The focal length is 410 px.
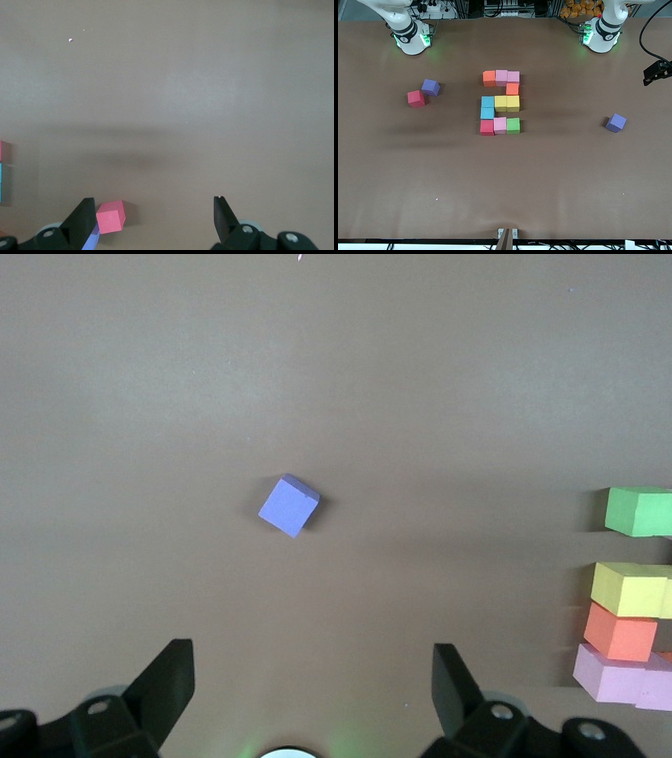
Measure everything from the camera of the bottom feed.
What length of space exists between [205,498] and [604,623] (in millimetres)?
617

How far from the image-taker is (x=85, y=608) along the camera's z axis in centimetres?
63.9

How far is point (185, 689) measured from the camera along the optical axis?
145 millimetres

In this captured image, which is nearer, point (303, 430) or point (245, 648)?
point (303, 430)

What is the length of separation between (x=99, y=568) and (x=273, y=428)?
35.0 centimetres

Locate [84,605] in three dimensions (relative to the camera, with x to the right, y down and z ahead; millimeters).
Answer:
(-403, 150, 639)

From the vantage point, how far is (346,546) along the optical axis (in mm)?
613

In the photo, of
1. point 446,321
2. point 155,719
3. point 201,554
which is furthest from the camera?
point 201,554

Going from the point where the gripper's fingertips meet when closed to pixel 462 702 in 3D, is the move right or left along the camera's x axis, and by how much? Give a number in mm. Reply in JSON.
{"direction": "right", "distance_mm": 45}

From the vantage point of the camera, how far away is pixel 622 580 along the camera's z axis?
1.835ft

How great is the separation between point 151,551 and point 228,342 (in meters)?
0.328

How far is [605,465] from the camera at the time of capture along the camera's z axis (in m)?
0.583

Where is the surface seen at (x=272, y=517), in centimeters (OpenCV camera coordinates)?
(-8.9, 0.9, 54.4)

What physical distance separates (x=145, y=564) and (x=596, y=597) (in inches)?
27.14

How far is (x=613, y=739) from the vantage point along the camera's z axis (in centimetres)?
9.2

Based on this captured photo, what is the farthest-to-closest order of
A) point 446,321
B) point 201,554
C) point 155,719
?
point 201,554 > point 446,321 > point 155,719

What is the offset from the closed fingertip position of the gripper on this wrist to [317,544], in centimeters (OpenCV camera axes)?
(-2.2, -1.1, 44.9)

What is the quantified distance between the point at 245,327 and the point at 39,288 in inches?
10.97

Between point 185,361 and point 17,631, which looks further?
point 17,631

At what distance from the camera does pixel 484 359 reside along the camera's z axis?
0.555 m

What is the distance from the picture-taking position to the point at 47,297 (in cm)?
54.5

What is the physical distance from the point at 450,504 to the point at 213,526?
35.4cm

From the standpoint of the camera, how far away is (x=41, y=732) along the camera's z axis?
10.3 cm

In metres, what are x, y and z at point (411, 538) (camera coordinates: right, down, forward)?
(0.107, 0.041, 0.609)

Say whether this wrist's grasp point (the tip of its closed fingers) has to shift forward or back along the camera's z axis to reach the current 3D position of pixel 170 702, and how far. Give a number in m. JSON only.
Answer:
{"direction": "back", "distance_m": 0.033}

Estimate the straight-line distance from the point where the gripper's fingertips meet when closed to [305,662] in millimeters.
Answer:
525

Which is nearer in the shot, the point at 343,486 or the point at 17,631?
the point at 343,486
